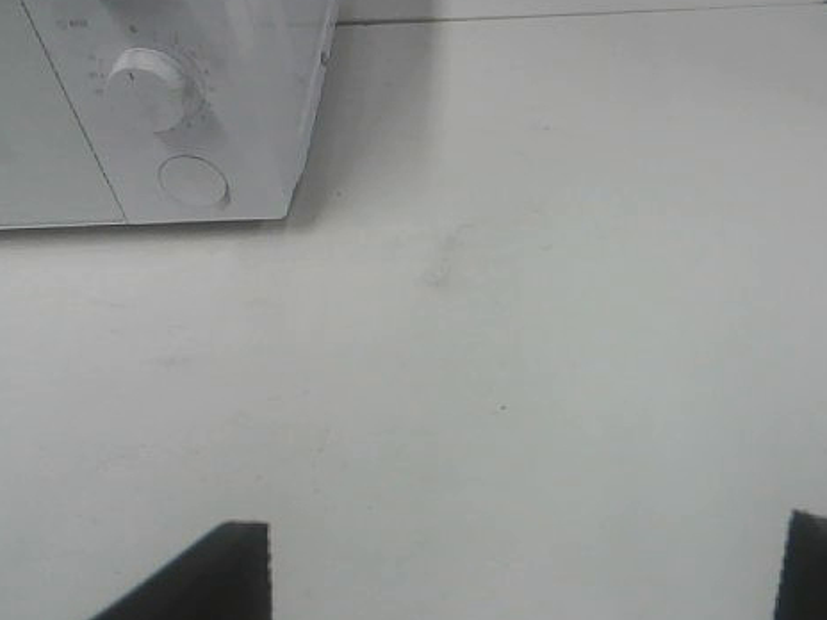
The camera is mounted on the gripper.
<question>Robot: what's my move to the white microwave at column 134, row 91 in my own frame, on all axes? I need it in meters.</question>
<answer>0.181 m left, 0.035 m up and 0.353 m forward</answer>
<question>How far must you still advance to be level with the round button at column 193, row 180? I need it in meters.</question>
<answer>approx. 0.399 m</answer>
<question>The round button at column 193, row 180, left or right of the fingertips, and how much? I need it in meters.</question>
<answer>0.175 m left</answer>
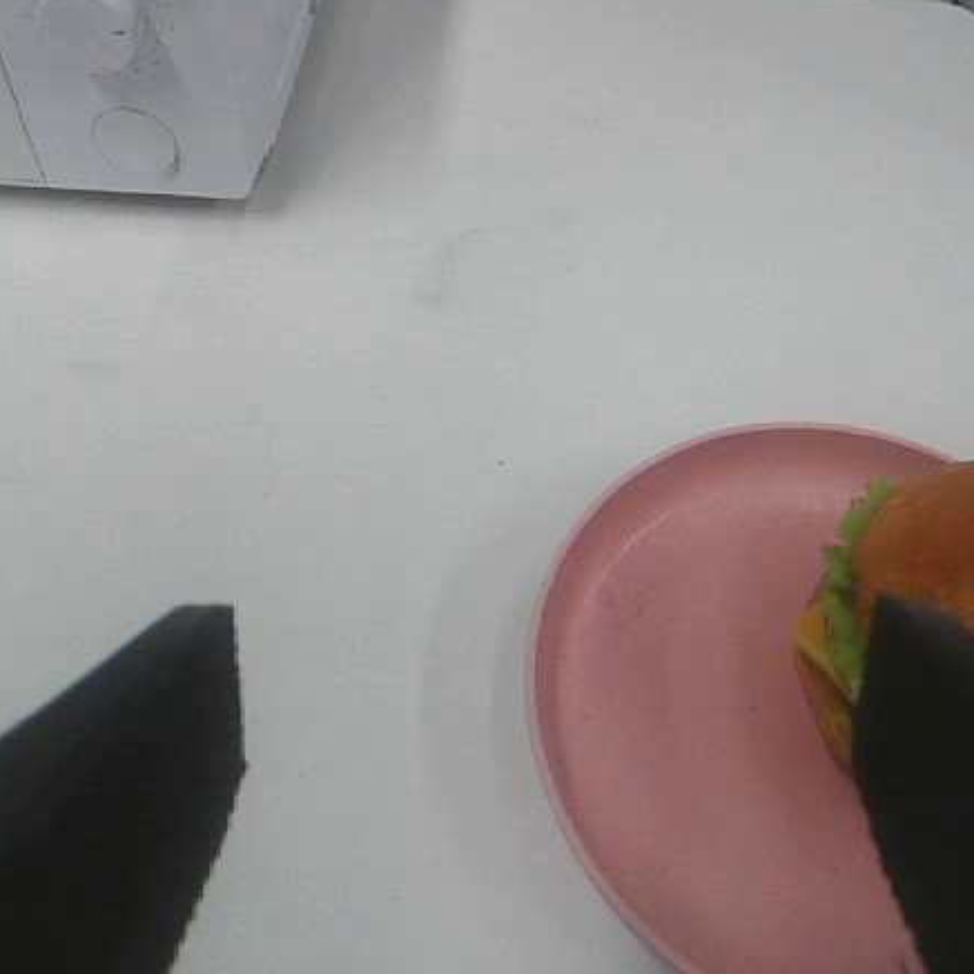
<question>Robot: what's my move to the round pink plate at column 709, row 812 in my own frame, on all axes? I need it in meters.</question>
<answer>0.053 m right, 0.170 m down and 0.173 m forward</answer>
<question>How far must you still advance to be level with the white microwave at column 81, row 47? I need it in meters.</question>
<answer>approx. 0.358 m</answer>
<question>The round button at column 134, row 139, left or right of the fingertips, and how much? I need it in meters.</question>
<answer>0.172 m left</answer>
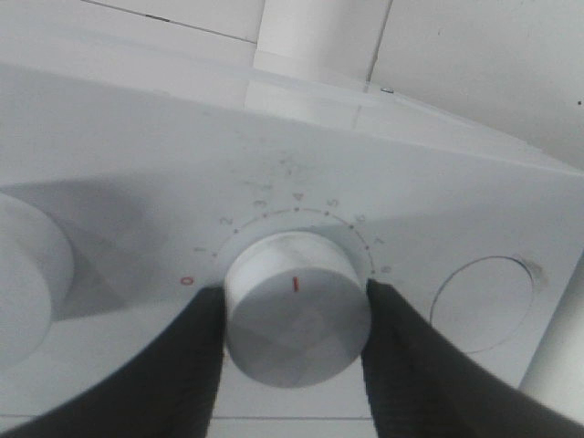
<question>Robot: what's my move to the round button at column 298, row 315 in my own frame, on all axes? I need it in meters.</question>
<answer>0.001 m right, 0.008 m up and 0.010 m back</answer>
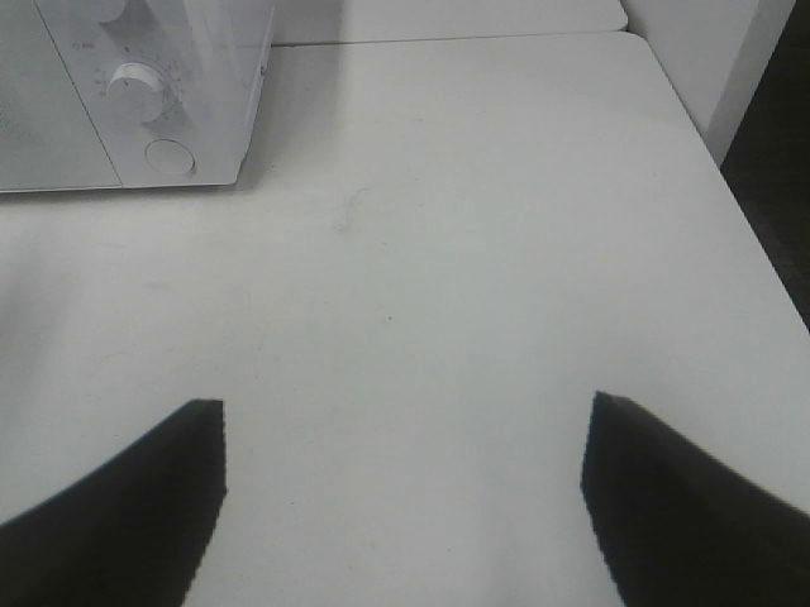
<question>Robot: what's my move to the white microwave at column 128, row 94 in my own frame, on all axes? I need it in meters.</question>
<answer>0.182 m left, 0.035 m up and 0.354 m forward</answer>
